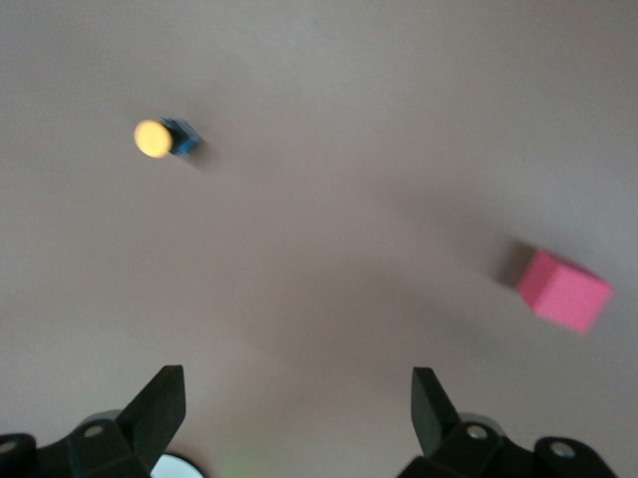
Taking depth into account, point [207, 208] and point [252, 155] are 4 in apart.
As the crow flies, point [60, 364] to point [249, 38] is 24 in.
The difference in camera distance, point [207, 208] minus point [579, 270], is 3 in.
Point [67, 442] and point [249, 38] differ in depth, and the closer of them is point [67, 442].
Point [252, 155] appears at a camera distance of 19 in.
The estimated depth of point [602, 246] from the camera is 18 in.
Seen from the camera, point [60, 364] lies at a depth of 25 in.
